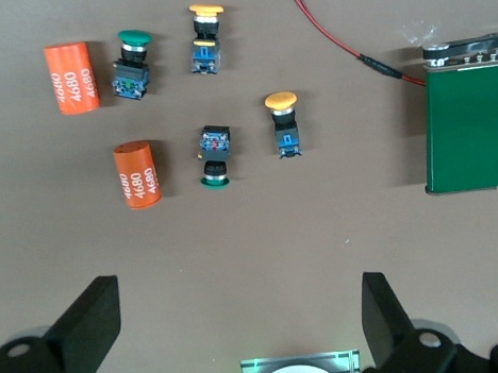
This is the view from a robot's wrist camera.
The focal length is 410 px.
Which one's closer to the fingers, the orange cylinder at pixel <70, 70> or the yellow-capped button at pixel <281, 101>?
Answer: the yellow-capped button
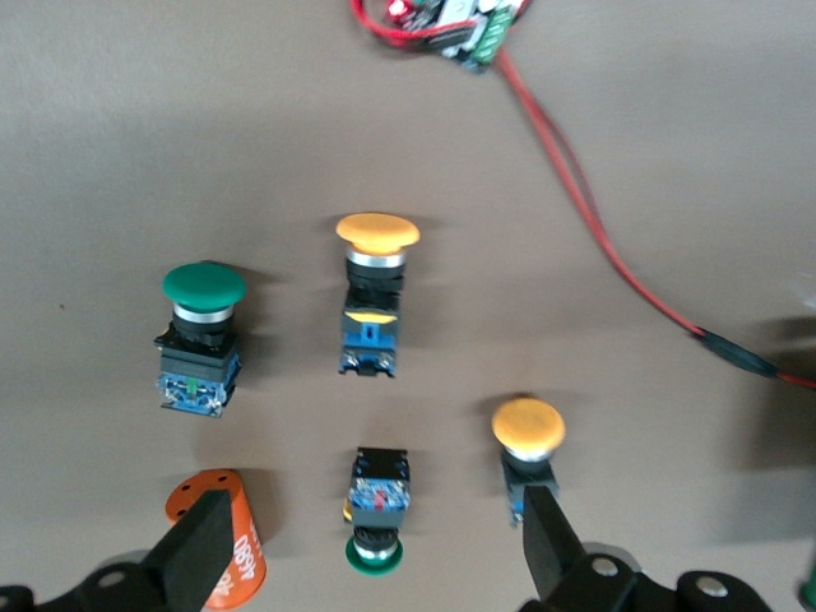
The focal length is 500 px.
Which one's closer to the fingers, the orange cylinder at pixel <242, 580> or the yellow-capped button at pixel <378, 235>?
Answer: the yellow-capped button
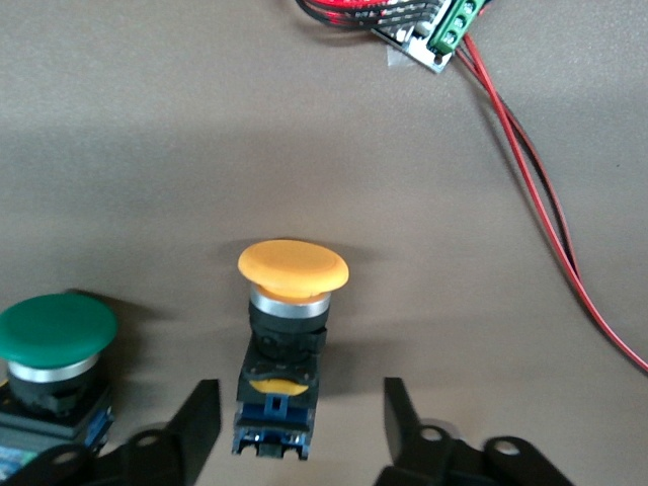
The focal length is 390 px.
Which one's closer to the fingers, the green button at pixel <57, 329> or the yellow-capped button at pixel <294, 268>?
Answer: the yellow-capped button
